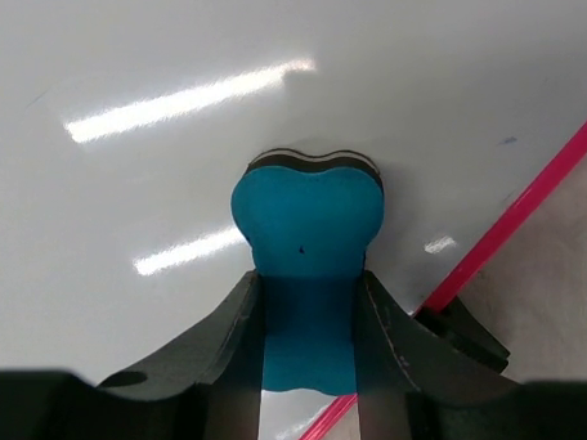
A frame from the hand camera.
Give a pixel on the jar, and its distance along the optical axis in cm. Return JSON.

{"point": null, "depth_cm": null}

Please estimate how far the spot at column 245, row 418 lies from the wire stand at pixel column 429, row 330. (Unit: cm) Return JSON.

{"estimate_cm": null}

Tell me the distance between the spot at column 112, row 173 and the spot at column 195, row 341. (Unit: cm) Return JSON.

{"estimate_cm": 8.0}

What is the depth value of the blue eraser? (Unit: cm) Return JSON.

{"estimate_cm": 13.2}

